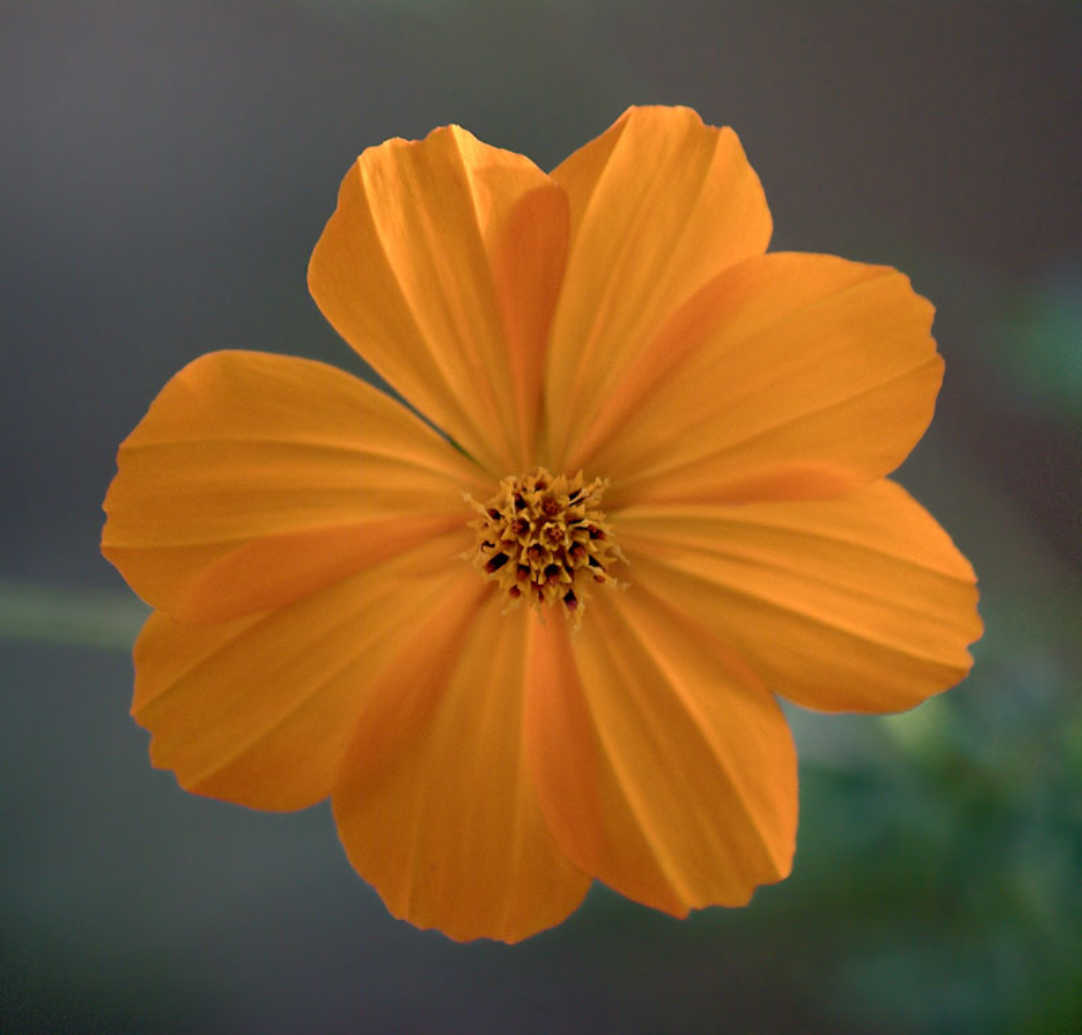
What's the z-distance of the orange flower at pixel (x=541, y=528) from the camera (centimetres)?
8.8 cm.
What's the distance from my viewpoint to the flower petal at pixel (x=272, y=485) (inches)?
Roughly 3.3 in from the viewpoint.
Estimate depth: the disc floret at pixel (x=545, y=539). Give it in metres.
0.088 m from the camera.
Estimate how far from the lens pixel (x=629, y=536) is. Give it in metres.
The camera is 0.090 m from pixel (x=629, y=536).
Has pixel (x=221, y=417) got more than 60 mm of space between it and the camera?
yes
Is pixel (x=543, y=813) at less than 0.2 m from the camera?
yes
